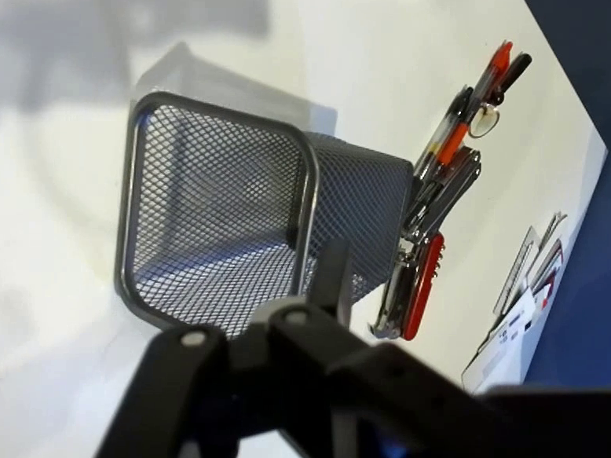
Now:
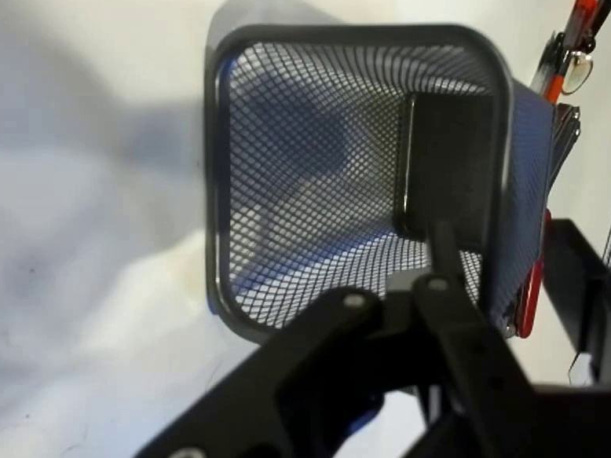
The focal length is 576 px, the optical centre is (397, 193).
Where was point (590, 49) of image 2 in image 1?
[498, 102]
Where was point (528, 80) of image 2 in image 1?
[434, 127]
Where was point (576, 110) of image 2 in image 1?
[476, 153]
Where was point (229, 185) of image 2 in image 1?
[139, 201]
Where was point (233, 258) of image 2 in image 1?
[138, 255]
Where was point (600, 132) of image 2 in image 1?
[519, 168]
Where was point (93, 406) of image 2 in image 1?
[15, 352]
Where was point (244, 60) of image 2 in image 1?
[159, 112]
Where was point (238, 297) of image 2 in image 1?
[138, 284]
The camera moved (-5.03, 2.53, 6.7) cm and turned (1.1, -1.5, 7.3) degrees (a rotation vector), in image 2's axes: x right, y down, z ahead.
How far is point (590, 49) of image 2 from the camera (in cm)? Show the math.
Match in image 1: (498, 102)
Lens distortion: small
Corrected for the turn = (498, 102) rotated by (-1.1, 1.5, -7.3) degrees = (502, 100)
Parallax in x = 502 - 590 = -88 px
Pixels from centre = 502 - 397 = 105 px
Depth = (focal length · move right - pixels from centre · move ahead) / parallax = (576 · (-5.03) - 105 · 6.7) / (-88) = (-2897.28 - 703.5) / (-88) = -3600.78 / (-88) = 40.9 cm
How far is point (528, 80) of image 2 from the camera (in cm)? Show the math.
Match in image 1: (434, 127)
Lens distortion: small
Corrected for the turn = (434, 127) rotated by (-1.1, 1.5, -7.3) degrees = (441, 133)
Parallax in x = 441 - 528 = -87 px
Pixels from centre = 441 - 397 = 44 px
Depth = (focal length · move right - pixels from centre · move ahead) / parallax = (576 · (-5.03) - 44 · 6.7) / (-87) = (-2897.28 - 294.8) / (-87) = -3192.08 / (-87) = 36.7 cm
